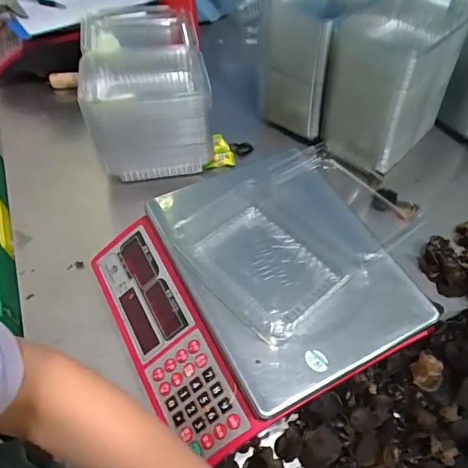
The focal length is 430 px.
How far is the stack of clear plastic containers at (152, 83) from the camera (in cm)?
70.6
